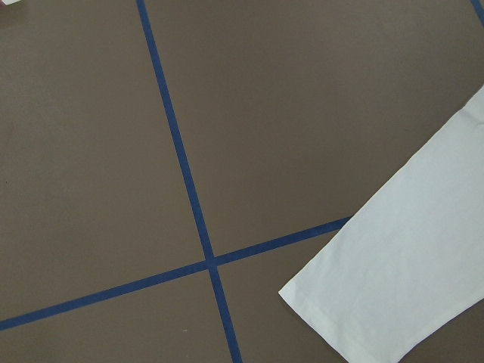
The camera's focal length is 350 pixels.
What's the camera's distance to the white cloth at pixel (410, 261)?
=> approx. 14.8 in
